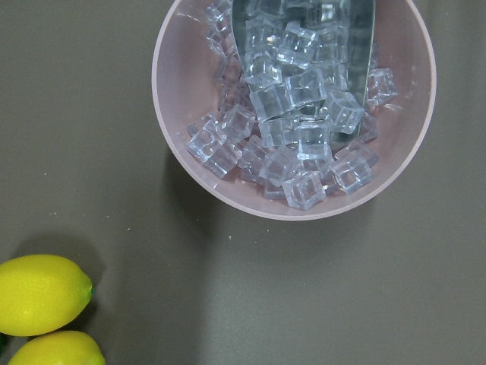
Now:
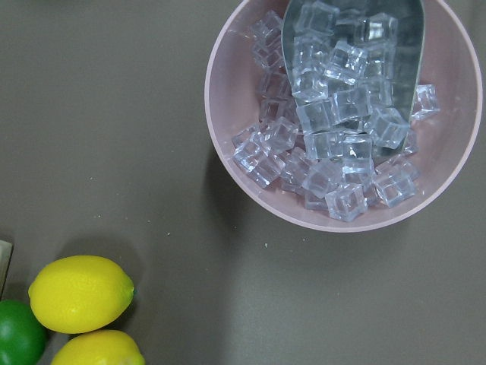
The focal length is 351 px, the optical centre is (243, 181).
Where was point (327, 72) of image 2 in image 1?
[280, 56]
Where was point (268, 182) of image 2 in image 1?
[225, 172]
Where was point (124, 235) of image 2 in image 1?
[82, 232]
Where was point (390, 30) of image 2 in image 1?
[342, 11]
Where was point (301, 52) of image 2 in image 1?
[253, 36]
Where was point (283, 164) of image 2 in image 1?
[240, 153]
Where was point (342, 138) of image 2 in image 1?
[297, 124]
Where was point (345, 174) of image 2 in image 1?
[302, 161]
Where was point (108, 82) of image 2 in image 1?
[60, 73]
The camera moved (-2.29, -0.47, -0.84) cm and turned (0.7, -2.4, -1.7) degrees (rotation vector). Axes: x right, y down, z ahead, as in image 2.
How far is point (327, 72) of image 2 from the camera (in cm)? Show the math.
In image 1: (280, 56)
Lens distortion: small
Without the rotation = (280, 56) rotated by (-0.7, 2.4, 1.7) degrees = (298, 62)
Disparity in x = 298 − 327 = -29 px
Pixels from centre = 298 − 243 = 55 px
Depth = (focal length × move right − pixels from centre × move ahead) ÷ disparity = (351 × (-2.29) − 55 × (-0.84)) ÷ (-29) = (-803.79 − (-46.2)) ÷ (-29) = -757.59 ÷ (-29) = 26.1 cm
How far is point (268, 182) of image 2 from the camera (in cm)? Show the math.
In image 1: (225, 172)
Lens distortion: small
Without the rotation = (225, 172) rotated by (-0.7, 2.4, 1.7) degrees = (240, 176)
Disparity in x = 240 − 268 = -28 px
Pixels from centre = 240 − 243 = -3 px
Depth = (focal length × move right − pixels from centre × move ahead) ÷ disparity = (351 × (-2.29) − (-3) × (-0.84)) ÷ (-28) = (-803.79 − 2.52) ÷ (-28) = -806.31 ÷ (-28) = 28.8 cm
